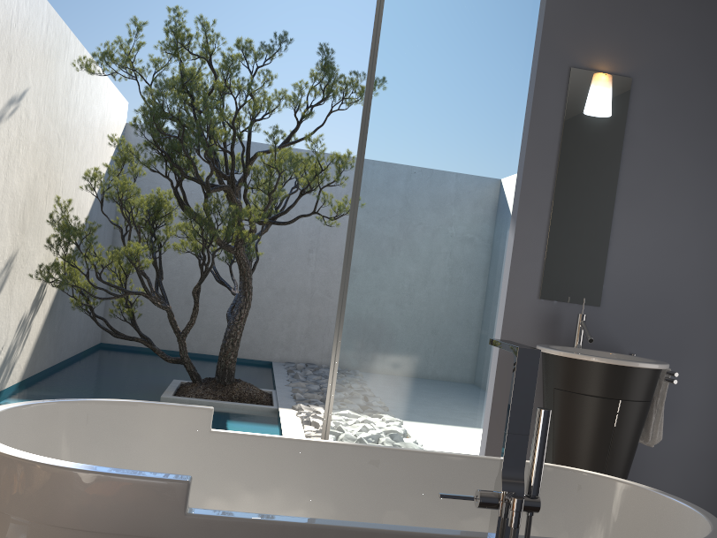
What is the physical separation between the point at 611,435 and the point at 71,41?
18.4ft

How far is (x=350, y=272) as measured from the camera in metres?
4.28

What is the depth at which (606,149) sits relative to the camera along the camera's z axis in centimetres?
432

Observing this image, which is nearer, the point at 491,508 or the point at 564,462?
the point at 491,508

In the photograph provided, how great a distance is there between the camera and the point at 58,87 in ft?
21.9

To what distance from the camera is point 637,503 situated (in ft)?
8.17

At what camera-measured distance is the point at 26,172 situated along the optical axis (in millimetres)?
6045

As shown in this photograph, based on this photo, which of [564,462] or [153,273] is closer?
[564,462]

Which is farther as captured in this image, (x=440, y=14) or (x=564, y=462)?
(x=440, y=14)

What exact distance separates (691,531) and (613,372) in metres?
1.41

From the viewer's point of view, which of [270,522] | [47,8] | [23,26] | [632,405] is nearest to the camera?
[270,522]

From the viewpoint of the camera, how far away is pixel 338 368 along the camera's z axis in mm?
4268

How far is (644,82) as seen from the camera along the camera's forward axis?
14.3ft

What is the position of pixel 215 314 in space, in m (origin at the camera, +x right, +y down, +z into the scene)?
(-1.82, 0.59, 9.96)

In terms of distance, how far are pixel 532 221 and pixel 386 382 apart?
120 cm

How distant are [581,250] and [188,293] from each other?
21.5ft

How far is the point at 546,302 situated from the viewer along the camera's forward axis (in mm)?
4298

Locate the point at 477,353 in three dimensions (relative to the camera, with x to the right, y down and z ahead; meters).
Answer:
(0.67, 0.48, 4.37)

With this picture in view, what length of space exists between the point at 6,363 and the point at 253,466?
4.24 metres

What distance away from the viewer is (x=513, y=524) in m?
1.66

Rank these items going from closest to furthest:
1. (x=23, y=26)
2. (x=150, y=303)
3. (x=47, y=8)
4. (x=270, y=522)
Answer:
(x=270, y=522) → (x=23, y=26) → (x=47, y=8) → (x=150, y=303)

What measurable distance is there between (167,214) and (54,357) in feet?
5.78

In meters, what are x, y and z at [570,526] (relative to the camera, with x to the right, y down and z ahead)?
(0.72, 0.87, 2.60)
